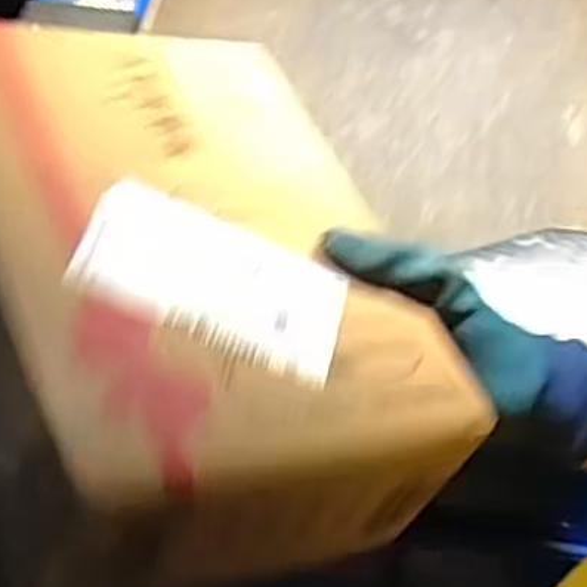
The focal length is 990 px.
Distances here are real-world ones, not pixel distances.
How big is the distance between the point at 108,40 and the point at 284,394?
253 millimetres

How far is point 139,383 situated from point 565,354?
233 mm

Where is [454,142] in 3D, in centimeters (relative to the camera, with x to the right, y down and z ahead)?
(14.1, -13.3, 89.6)

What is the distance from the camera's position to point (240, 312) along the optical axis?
531 mm

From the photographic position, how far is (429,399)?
1.568 feet

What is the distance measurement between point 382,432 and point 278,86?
266mm

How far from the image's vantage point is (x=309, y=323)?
0.529 m

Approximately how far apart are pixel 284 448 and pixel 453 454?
0.093 m

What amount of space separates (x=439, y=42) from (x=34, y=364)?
694 millimetres

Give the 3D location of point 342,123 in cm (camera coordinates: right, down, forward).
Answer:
(4.2, -15.3, 90.3)

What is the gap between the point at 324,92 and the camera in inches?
36.88

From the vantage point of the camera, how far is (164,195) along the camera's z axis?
501 mm

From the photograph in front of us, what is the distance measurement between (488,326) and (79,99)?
0.248 meters

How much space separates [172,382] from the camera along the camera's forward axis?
423mm

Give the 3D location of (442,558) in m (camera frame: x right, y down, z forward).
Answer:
(0.128, 0.230, 0.864)

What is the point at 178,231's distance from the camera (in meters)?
0.507

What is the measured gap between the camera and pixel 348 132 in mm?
891

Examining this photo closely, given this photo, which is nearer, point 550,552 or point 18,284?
point 18,284

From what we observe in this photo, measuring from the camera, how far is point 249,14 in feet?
3.306
